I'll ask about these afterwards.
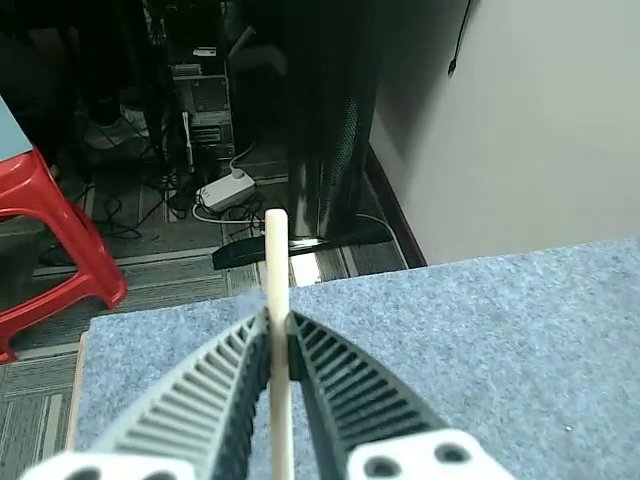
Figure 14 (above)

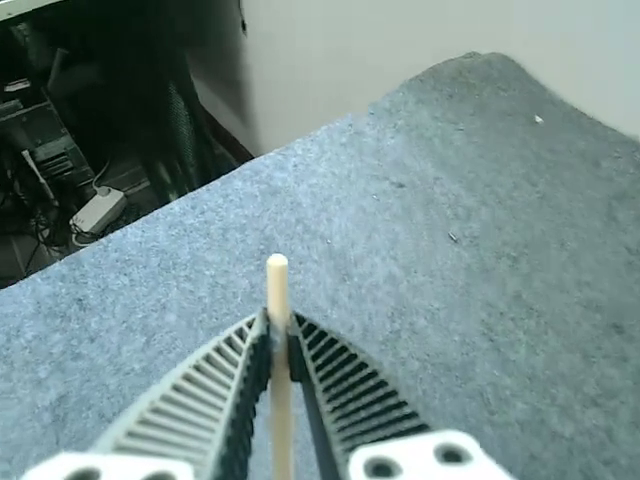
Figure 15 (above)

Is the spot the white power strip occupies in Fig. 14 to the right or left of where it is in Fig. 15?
Right
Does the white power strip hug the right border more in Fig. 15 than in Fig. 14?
No
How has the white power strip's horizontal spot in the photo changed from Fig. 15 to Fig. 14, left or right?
Right
